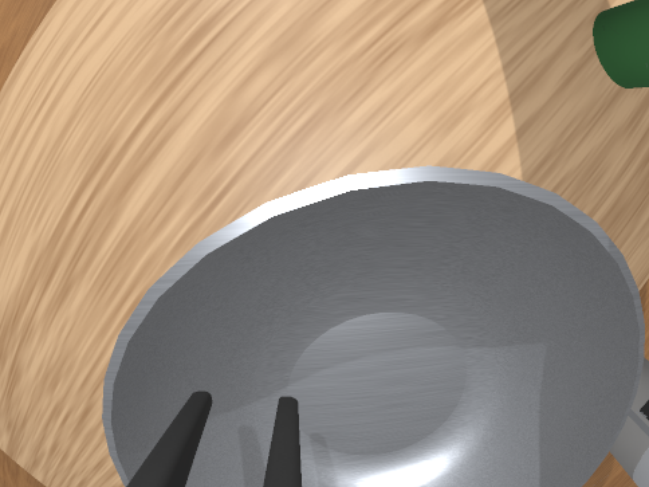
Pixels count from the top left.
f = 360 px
estimated depth of the bowl located at (393,365)	13.7 cm
estimated depth of pixel (516,8)	10.7 cm
the cylinder located at (645,48) depth value	8.3 cm
depth at pixel (156,168)	11.8 cm
farther target (pixel (56,484), pixel (59,385))	pixel (56,484)
camera range to pixel (128,212)	12.1 cm
pixel (472,452) distance from viewpoint	14.4 cm
